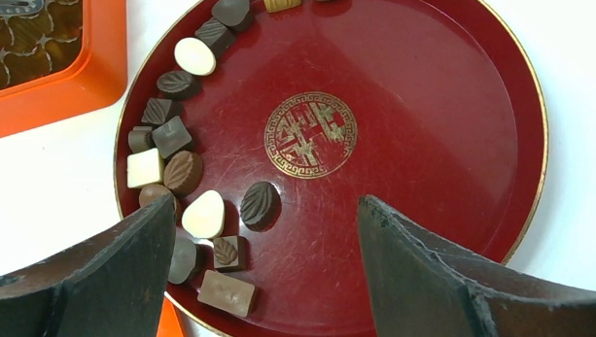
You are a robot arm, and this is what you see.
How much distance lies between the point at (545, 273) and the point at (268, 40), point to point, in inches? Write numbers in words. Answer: ten inches
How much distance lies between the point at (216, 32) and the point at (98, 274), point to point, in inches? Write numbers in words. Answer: twelve inches
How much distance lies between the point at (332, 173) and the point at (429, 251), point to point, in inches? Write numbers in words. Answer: eight inches
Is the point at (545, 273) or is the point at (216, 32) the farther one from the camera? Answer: the point at (216, 32)
